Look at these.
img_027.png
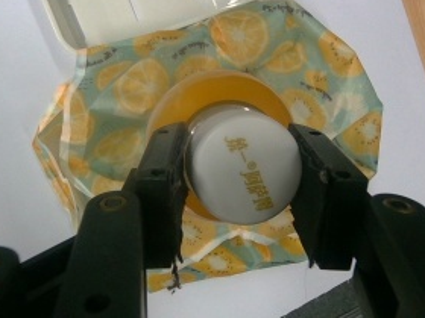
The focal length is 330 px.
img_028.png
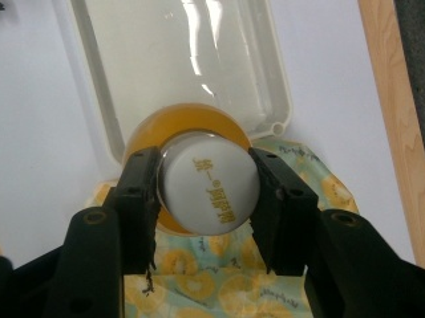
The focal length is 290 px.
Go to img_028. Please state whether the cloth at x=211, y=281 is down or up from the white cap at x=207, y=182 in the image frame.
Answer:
down
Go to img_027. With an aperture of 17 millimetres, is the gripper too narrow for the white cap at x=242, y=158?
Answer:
yep
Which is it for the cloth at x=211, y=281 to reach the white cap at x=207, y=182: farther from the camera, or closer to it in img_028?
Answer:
closer
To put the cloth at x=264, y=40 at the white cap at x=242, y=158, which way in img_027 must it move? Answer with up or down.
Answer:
down
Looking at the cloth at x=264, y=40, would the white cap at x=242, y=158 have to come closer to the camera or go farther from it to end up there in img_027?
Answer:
farther
